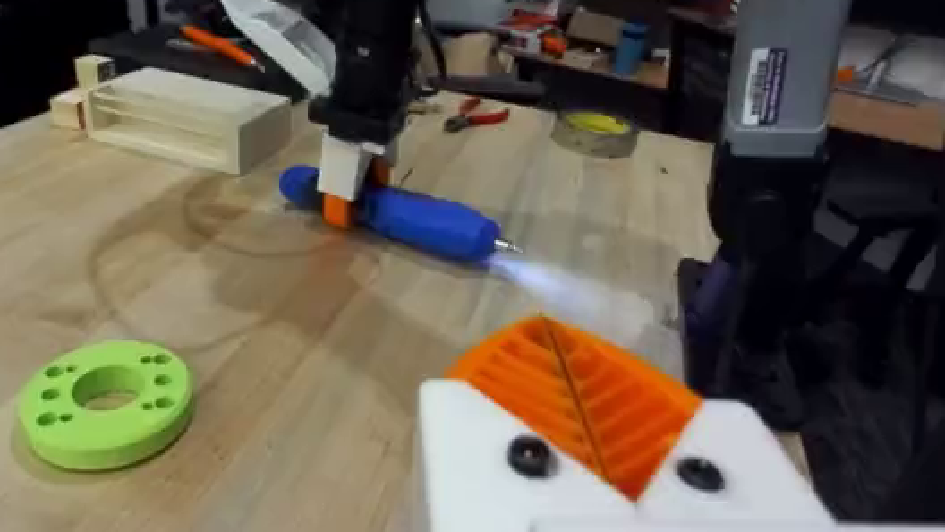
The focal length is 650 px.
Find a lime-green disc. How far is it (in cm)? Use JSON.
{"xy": [104, 400], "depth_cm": 37.4}
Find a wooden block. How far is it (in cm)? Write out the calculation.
Position in the image: (204, 122)
Opposite edges: (88, 98), (287, 141)
Apparent size = √((287 − 88)² + (141 − 98)²) = 204 px
Actual size ≈ 21.2 cm
Depth = focal length × actual size ÷ apparent size = 650 × 21.2 ÷ 204 = 67.5 cm
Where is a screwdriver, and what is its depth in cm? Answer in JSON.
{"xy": [439, 226], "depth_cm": 54.2}
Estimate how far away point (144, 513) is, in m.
0.319
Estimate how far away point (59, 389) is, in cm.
35.5
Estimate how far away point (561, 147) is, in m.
0.816
